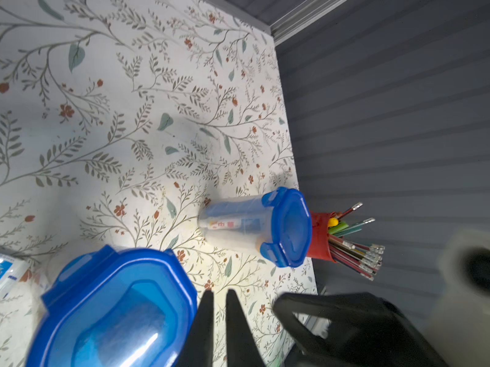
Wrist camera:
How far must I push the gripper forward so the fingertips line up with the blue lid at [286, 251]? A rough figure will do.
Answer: Something like 11cm.
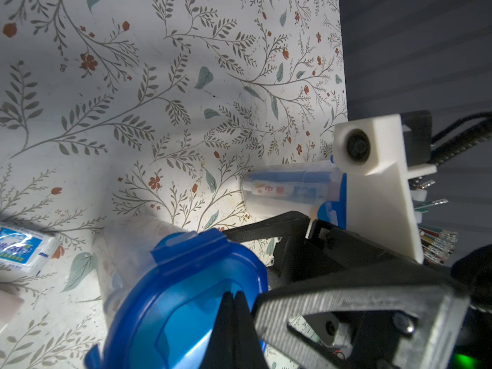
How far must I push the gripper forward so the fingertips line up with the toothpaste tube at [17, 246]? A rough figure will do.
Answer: Something like 5cm.
